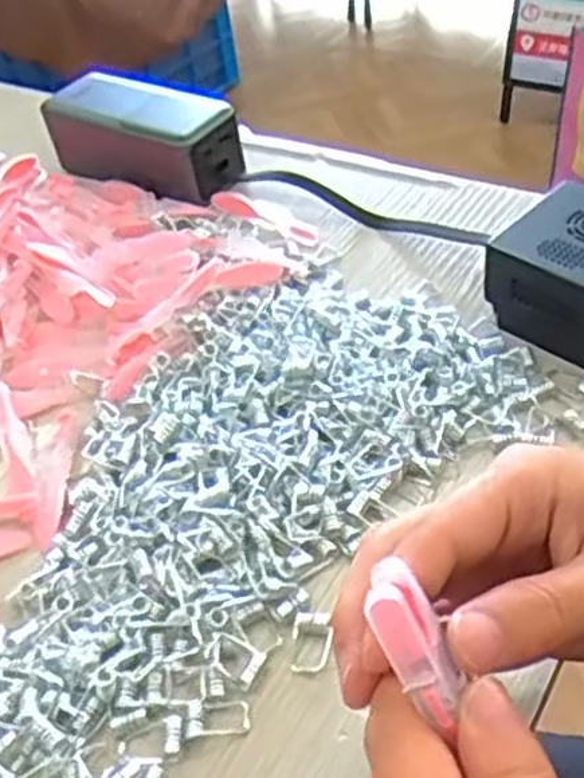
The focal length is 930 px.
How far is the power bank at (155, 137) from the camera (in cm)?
60.3
